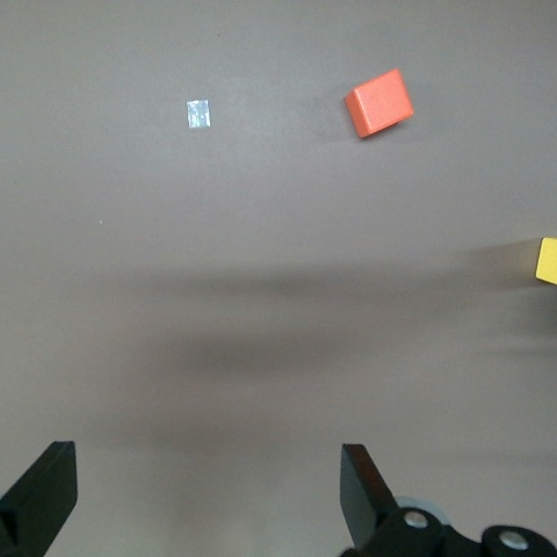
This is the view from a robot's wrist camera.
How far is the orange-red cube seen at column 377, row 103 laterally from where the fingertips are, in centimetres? 15.3 to the right
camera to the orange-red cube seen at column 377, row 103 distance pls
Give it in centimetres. 45.8
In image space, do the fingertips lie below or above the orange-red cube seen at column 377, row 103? below
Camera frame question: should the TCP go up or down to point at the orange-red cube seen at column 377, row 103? up
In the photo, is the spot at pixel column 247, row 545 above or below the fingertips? below
